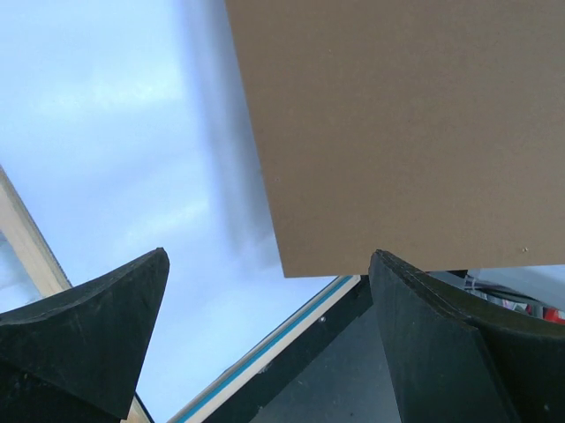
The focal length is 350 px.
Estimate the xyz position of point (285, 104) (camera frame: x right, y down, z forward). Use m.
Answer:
(0.001, -0.092, 0.285)

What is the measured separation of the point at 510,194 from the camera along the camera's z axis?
0.25m

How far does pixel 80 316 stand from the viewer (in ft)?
0.27

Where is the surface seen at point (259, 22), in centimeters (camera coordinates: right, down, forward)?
(-2.0, -15.3, 27.1)

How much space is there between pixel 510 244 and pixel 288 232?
0.18 m

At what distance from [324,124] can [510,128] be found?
5.23 inches

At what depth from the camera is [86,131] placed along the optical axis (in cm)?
28.1

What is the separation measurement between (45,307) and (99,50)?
0.27 metres

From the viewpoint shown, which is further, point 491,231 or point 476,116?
point 491,231

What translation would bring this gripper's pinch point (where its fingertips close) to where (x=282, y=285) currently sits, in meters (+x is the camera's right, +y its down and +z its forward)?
(0.003, 0.068, 0.282)

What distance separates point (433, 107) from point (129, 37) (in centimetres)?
25.9

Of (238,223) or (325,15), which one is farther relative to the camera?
(238,223)

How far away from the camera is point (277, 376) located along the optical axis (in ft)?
1.43

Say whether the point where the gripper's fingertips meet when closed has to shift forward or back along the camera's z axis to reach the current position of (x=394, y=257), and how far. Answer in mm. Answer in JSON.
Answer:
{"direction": "back", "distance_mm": 21}

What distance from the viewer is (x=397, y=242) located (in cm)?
29.2

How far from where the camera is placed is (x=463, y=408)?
0.07m

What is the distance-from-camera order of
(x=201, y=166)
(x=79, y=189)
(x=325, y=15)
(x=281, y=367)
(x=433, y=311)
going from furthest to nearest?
(x=281, y=367) → (x=201, y=166) → (x=79, y=189) → (x=325, y=15) → (x=433, y=311)

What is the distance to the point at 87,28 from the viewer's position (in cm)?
27.6

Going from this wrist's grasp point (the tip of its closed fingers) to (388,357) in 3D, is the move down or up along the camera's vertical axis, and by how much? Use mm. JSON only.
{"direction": "down", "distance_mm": 32}

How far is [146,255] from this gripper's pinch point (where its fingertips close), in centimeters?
5.0

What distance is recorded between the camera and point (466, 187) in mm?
261

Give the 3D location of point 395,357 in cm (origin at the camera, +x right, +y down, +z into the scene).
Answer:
(3.7, 4.8, 11.5)

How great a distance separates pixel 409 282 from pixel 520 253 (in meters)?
0.21

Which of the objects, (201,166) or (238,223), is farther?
(238,223)

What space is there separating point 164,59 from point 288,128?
0.451 feet

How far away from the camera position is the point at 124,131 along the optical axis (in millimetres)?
300

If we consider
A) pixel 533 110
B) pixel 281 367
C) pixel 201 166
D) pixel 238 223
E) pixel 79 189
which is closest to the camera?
pixel 533 110
